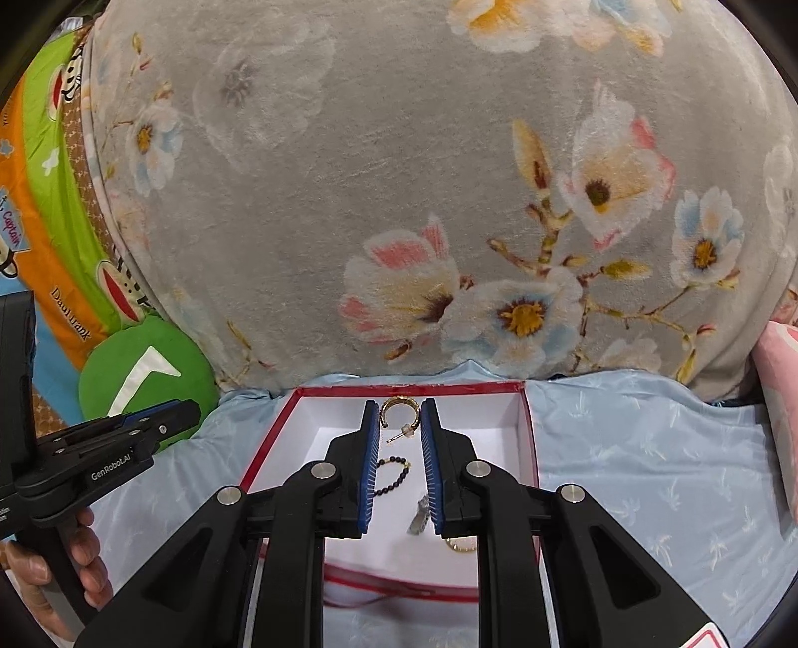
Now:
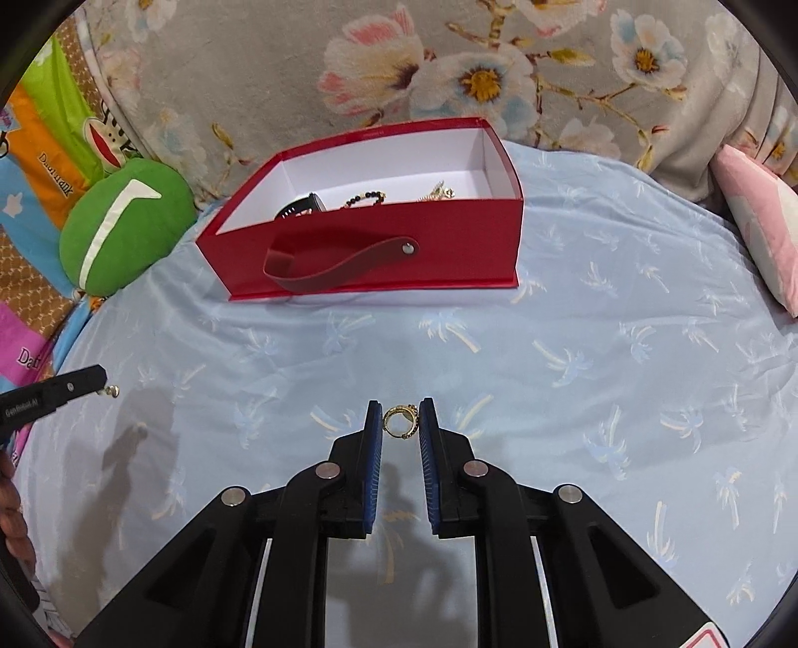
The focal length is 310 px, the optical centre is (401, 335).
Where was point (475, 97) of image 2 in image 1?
[514, 333]
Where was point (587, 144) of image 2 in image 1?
[628, 359]
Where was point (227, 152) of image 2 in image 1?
[245, 351]
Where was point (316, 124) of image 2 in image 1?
[339, 346]
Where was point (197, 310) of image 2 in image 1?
hidden
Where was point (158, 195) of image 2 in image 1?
[178, 373]
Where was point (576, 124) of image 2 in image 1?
[620, 344]
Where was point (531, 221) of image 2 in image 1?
hidden
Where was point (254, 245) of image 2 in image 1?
hidden
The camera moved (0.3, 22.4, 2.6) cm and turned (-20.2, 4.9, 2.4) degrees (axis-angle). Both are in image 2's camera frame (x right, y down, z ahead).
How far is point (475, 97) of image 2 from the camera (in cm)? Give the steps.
In image 1: (514, 333)
Lens distortion: too large to triangulate
Estimated depth ≈ 37.9 cm
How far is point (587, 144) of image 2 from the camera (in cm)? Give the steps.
In image 1: (628, 359)
Lens distortion: too large to triangulate
Estimated depth ≈ 40.7 cm
